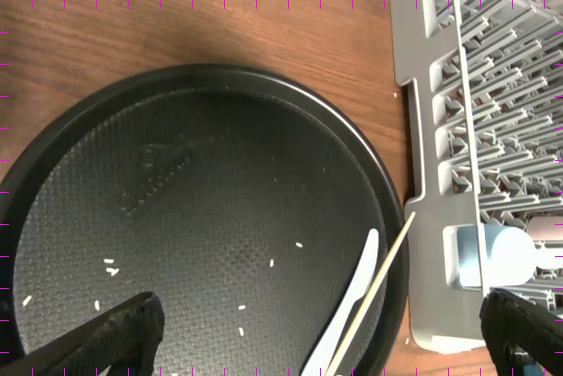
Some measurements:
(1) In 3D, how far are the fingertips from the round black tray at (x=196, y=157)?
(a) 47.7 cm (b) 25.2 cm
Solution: b
